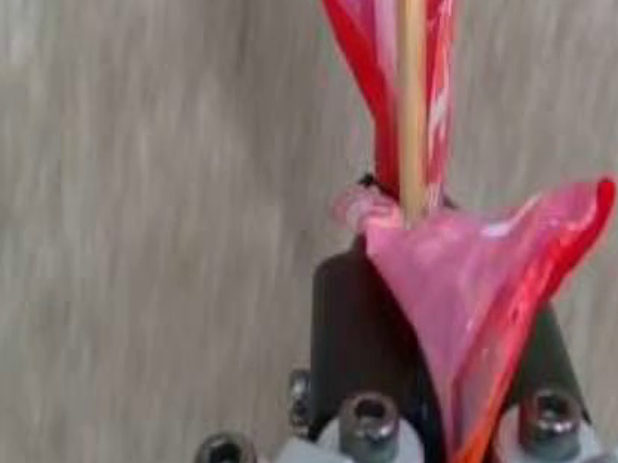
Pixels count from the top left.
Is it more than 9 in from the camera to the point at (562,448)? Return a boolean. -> False
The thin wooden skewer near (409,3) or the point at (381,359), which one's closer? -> point at (381,359)
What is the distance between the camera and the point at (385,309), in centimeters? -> 12.5
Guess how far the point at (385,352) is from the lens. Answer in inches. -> 4.6
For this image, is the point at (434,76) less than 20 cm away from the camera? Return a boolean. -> True
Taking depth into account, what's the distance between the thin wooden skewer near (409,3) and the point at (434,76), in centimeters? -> 1.2
